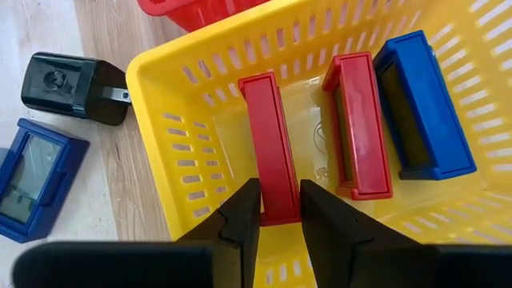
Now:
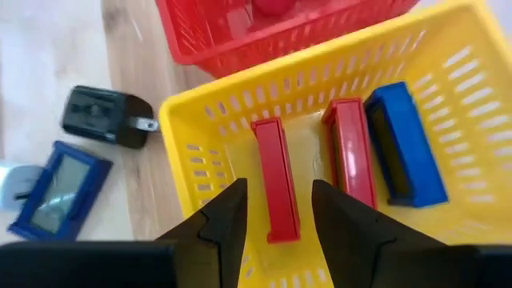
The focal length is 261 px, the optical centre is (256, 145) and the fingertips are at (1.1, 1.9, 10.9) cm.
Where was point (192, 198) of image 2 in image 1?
[170, 174]
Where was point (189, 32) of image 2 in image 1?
out of view
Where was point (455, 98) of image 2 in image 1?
[482, 48]
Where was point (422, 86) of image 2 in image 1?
[439, 40]
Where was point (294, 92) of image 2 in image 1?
[290, 49]
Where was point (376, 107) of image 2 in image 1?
[388, 64]
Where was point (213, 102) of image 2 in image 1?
[193, 61]
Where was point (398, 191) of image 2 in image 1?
[412, 162]
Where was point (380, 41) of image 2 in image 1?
out of view
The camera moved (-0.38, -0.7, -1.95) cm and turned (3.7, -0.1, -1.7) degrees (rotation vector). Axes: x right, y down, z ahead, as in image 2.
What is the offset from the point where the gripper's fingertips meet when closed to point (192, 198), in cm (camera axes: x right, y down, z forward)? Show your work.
In image 1: (170, 174)
Lens distortion: small
Without the rotation = (170, 174) rotated by (-3.7, 0.1, 1.7) degrees = (169, 189)
Shift in x = 169 - 192 = -23 px
Pixels from centre = 169 - 256 = -87 px
Depth = (focal length * move right - pixels from centre * move ahead) / shift = (261 * (-0.38) - (-87) * (-1.95)) / (-23) = (-99.18 - 169.65) / (-23) = -268.83 / (-23) = 11.7 cm
Right of the camera = (x - centre x) * depth / focal length = (192 - 256) * 11.7 / 261 = -2.9 cm
Down from the camera = (y - centre y) * depth / focal length = (198 - 145) * 11.7 / 261 = 2.4 cm
From the fingertips = (right, down, depth) - fingertips = (-2.9, 2.4, 11.7) - (1.1, 1.9, 10.9) = (-4.0, 0.5, 0.8) cm
Would the fingertips close on that exact spot? maybe
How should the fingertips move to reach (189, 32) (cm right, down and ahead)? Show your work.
In image 1: out of view, so can't triangulate
Depth: about 14.7 cm
Right of the camera = (x - centre x) * depth / focal length = (189 - 256) * 14.7 / 261 = -3.8 cm
Down from the camera = (y - centre y) * depth / focal length = (32 - 145) * 14.7 / 261 = -6.4 cm
From the fingertips = (right, down, depth) - fingertips = (-3.8, -6.4, 14.7) - (1.1, 1.9, 10.9) = (-4.9, -8.3, 3.8) cm
Would the fingertips close on that exact spot? no
